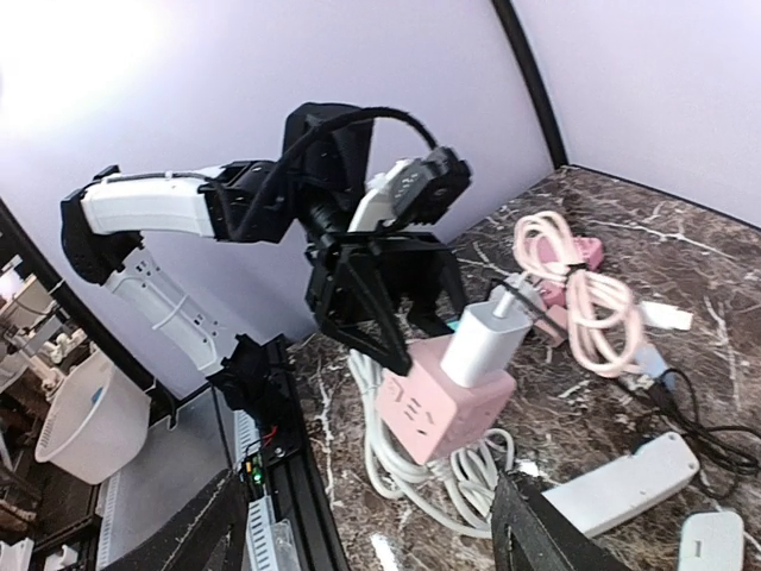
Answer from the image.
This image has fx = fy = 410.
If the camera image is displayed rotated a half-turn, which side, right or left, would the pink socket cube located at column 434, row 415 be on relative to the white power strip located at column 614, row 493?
right
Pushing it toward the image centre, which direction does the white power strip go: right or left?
left
